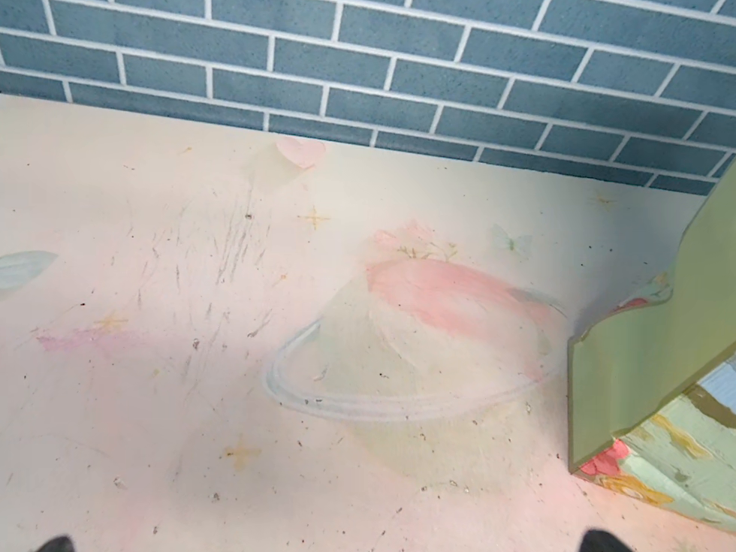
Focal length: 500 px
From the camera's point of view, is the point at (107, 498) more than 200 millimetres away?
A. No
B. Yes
B
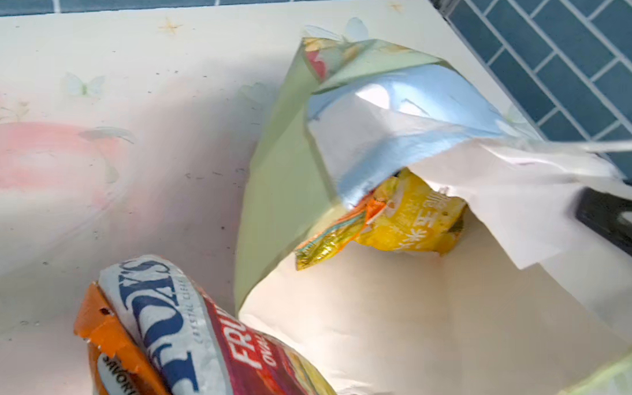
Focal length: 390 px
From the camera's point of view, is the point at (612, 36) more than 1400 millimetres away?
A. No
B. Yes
A
